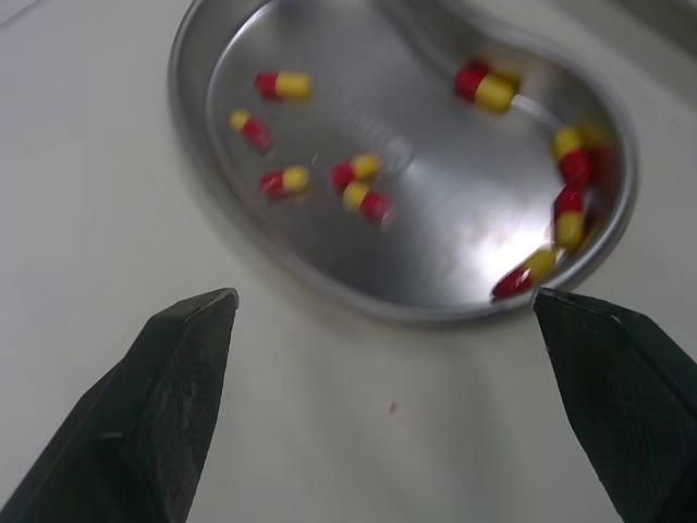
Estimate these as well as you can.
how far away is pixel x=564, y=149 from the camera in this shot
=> Roughly 149 millimeters.
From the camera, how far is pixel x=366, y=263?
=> Approximately 151 millimeters.
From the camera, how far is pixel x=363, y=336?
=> About 145 millimeters.
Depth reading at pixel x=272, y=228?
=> About 154 millimeters.
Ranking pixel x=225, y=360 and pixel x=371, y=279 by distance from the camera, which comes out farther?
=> That's pixel x=371, y=279.
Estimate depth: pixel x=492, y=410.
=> 132 millimeters.
